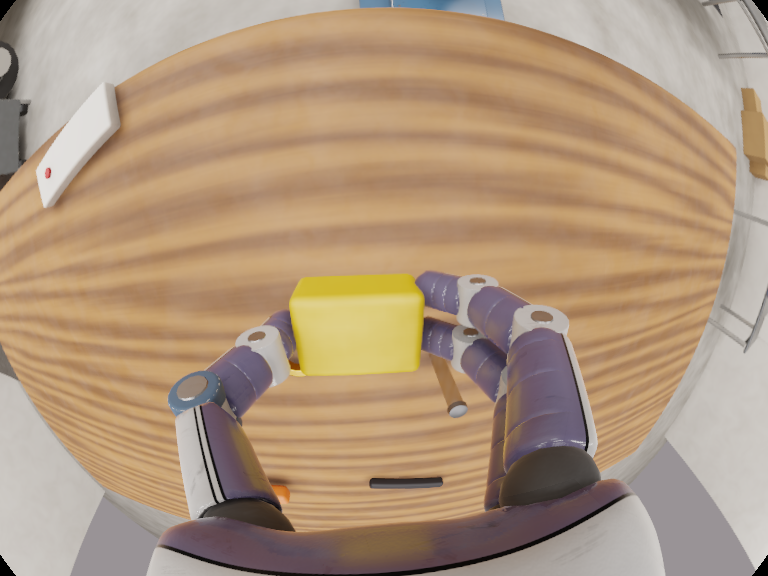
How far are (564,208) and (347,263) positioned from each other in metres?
0.251

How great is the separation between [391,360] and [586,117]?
34.3 cm

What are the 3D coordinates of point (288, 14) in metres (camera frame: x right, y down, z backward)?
(-0.388, -1.110, -0.709)

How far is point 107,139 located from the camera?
0.180 m

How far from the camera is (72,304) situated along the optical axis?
9.90 inches

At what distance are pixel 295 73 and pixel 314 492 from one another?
2.140 feet

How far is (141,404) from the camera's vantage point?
0.333 meters

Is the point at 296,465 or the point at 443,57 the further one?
the point at 296,465

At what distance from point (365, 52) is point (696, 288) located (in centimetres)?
77.1

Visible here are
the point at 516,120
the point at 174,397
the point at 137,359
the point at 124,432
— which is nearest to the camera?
the point at 174,397

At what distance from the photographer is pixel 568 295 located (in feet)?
1.025

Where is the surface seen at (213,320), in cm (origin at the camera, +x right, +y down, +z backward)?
(-19.7, 3.8, -28.4)

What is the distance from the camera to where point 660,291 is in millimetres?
335

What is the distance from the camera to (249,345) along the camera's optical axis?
95mm

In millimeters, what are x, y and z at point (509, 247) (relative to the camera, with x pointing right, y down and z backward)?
(135, -44, -280)

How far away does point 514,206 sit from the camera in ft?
0.863

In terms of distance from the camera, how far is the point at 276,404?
0.339 metres

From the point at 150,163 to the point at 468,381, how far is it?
466 mm

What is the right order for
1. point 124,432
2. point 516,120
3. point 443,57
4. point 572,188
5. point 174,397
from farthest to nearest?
point 124,432, point 572,188, point 516,120, point 443,57, point 174,397

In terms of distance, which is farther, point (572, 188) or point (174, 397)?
point (572, 188)

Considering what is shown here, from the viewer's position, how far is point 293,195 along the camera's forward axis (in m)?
0.243

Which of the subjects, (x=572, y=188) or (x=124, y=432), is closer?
(x=572, y=188)

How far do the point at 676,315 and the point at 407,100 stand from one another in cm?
66.8
